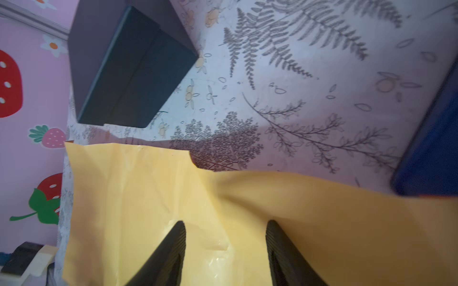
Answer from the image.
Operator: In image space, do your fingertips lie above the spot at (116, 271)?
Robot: yes
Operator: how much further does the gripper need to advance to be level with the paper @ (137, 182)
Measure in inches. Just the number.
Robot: 4.7
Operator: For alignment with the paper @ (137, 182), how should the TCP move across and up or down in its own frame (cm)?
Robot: left: 12.5 / down: 6.8
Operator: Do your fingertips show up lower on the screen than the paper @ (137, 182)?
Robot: yes
